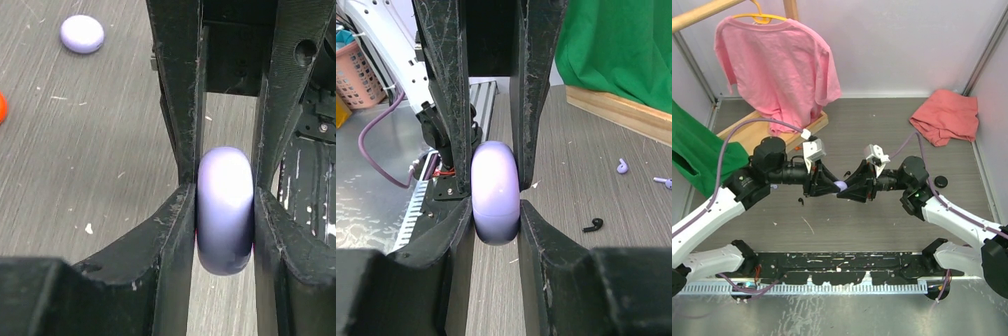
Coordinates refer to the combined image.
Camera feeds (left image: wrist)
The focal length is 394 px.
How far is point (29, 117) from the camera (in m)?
0.416
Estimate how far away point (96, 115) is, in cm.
43.7
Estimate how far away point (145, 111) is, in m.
0.454
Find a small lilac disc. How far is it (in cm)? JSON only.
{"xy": [81, 35], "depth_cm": 45.0}
